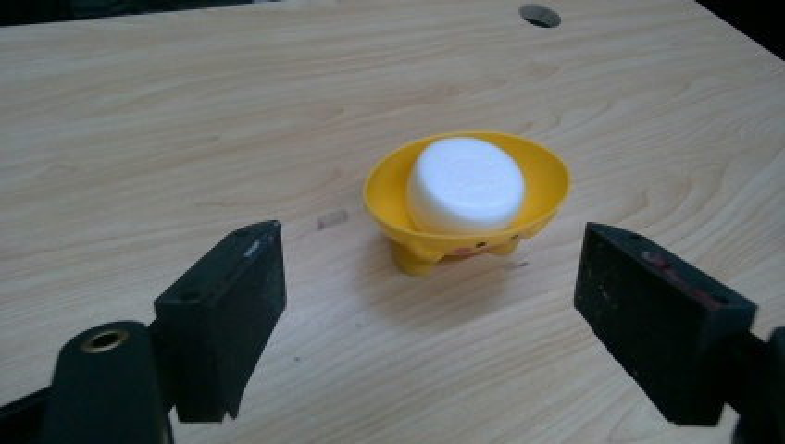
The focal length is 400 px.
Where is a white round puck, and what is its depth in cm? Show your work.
Pixel: (463, 182)
Opposite edges: (408, 185), (524, 185)
Apparent size = 524 - 408 = 116 px
Actual size ≈ 6.5 cm
Distance from the camera = focal length * actual size / apparent size = 400 * 6.5 / 116 = 22.4 cm
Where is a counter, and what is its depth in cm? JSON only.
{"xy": [187, 121], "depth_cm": 30.4}
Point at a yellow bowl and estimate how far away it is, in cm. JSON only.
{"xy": [545, 180], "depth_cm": 24.8}
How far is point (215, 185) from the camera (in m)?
0.274
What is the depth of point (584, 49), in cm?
43.4
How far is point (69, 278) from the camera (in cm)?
22.6
